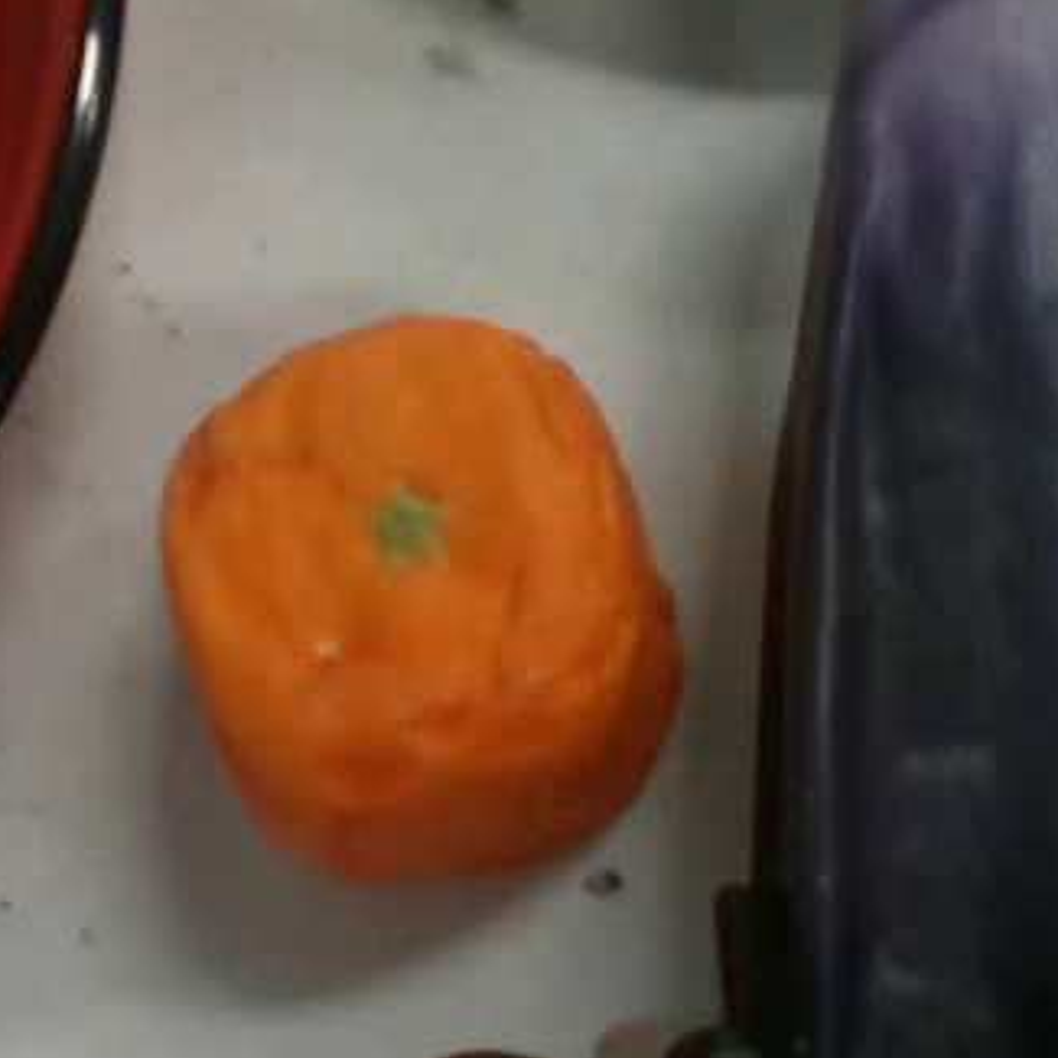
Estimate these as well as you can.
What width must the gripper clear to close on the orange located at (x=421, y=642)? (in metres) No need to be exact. about 0.05 metres
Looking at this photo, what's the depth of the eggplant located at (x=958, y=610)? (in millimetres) about 177 millimetres
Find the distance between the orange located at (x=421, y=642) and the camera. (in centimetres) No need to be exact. about 20 centimetres
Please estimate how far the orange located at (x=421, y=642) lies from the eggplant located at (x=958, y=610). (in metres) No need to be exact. about 0.05 metres
